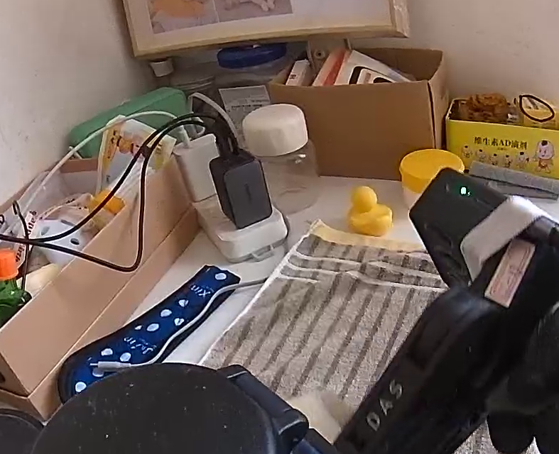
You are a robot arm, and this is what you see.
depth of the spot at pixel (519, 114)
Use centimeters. Somewhere near 54.4 cm.
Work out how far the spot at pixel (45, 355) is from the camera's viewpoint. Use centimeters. Roughly 37.6 cm.
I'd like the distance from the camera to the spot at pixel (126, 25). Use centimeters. About 69.9 cm.
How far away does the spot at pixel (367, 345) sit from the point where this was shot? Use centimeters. 38.9 cm.
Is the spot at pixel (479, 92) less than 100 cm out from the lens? Yes
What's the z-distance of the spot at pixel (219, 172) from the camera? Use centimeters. That's 48.9 cm.
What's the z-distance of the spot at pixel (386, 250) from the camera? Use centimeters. Close to 48.3 cm.
